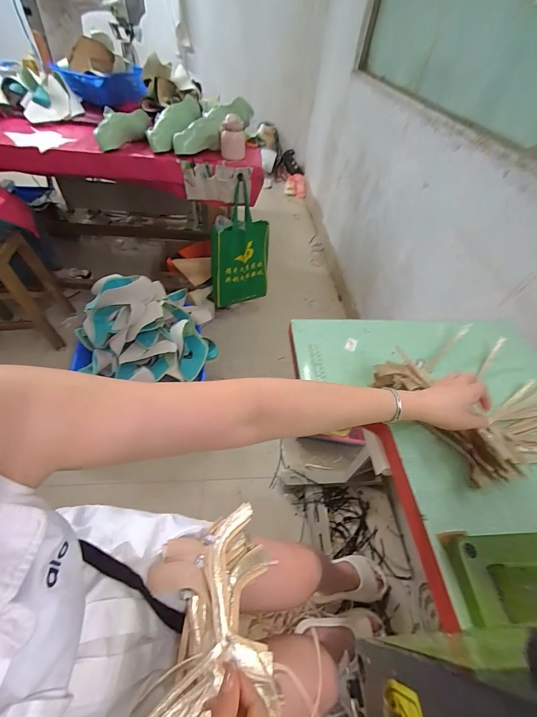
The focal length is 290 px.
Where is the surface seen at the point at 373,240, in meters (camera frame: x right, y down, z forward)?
(0.552, -0.617, 1.499)

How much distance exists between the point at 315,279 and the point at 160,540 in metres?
1.819

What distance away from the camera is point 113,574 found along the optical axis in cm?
37.5

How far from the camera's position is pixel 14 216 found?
114.9 cm

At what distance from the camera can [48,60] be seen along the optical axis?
4.378ft

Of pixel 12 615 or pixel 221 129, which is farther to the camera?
pixel 221 129

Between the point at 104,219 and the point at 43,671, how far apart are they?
2.635 m

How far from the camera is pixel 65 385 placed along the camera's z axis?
21.8 centimetres

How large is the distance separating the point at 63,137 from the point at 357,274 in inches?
60.01

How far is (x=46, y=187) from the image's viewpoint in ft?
6.848

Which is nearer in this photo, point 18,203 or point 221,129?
point 221,129

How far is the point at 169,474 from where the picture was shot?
108.5 centimetres

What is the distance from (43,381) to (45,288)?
1.572 m

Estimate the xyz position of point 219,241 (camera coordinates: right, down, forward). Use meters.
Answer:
(-0.228, -0.548, 1.340)

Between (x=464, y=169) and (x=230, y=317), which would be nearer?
(x=464, y=169)

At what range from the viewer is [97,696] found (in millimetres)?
296

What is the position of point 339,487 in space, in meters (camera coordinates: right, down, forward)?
(0.275, 0.497, 1.101)

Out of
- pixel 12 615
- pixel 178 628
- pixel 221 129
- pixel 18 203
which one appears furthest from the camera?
pixel 18 203

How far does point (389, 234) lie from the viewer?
54.37 inches

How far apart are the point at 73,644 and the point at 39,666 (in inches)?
1.37

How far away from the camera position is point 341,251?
5.986 ft

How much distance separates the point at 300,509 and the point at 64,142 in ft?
5.646

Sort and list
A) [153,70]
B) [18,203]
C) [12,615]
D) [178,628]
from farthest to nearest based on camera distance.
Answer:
[153,70]
[18,203]
[178,628]
[12,615]
